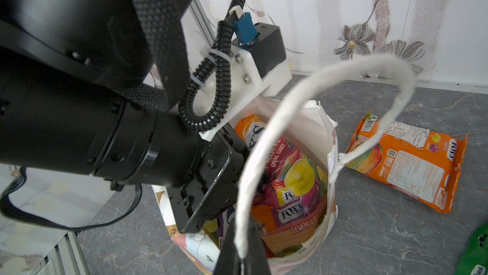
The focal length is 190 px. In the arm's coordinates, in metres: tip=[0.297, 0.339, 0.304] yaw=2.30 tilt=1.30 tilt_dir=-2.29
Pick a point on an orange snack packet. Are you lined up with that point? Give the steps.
Orange snack packet: at (415, 159)
Going straight down, the gripper lands: below the image
Error right in the image ≈ 0.210 m
Error up in the image ≈ 0.151 m
Image right, in the arm's axes = (cos(yaw), sin(yaw)) = (cos(2.30), sin(2.30)) = (-0.666, 0.746)
Image up, in the arm's axes = (-sin(yaw), cos(yaw)) = (-0.746, -0.666)
Move = error right * image right + error up * image up = 0.210 * (-0.666, 0.746) + 0.151 * (-0.746, -0.666) = (-0.253, 0.056) m
Goal = tip + move = (0.297, 0.339) + (-0.253, 0.056) = (0.044, 0.395) m
Length of the move = sqrt((-0.253)^2 + 0.056^2) = 0.259 m
Lined up (within 0.02 m)? 0.259 >= 0.02, so no
